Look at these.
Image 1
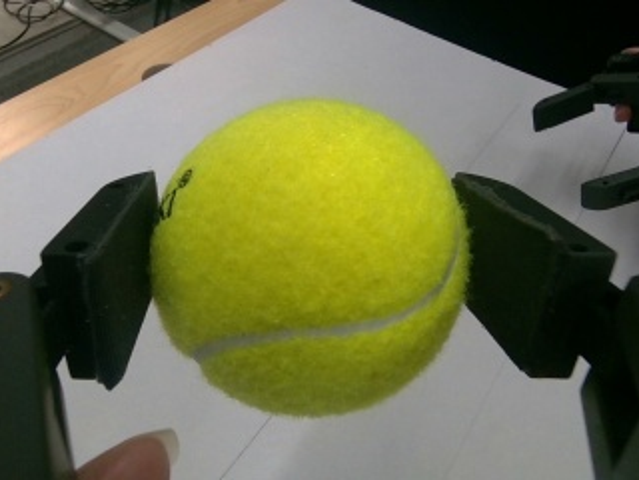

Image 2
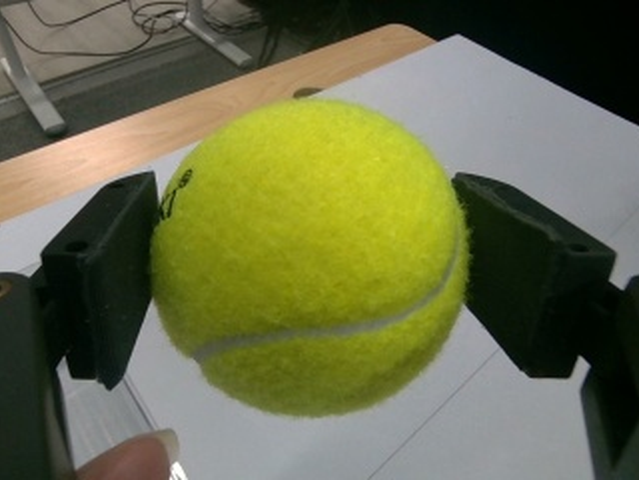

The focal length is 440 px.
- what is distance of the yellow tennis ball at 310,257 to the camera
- 7.8cm
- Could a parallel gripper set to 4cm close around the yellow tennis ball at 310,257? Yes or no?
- No
